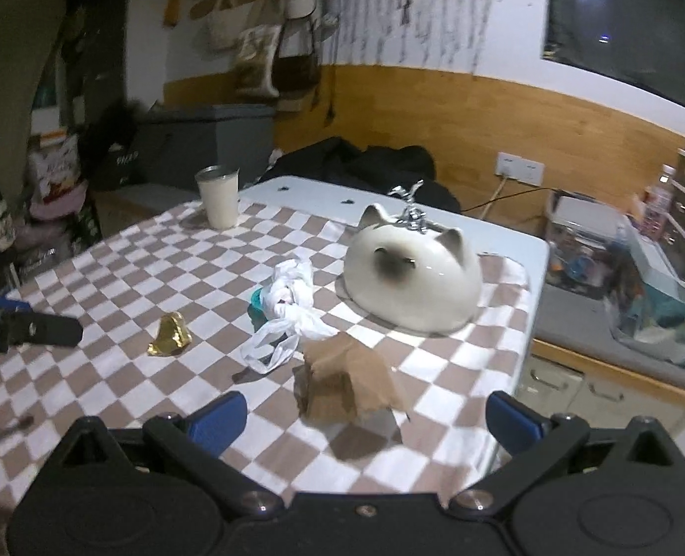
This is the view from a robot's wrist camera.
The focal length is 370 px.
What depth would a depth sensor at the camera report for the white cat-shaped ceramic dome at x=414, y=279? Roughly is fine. About 388 millimeters.
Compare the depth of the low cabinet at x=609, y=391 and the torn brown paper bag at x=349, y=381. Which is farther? The low cabinet.
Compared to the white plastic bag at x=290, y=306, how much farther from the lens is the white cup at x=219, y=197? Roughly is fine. About 246 millimeters.
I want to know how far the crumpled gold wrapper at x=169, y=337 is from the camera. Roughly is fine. About 372 millimeters.
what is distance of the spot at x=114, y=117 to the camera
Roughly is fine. About 1711 millimeters.
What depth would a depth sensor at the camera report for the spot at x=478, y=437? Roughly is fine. About 278 millimeters.
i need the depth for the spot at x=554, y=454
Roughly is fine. About 62 millimeters.
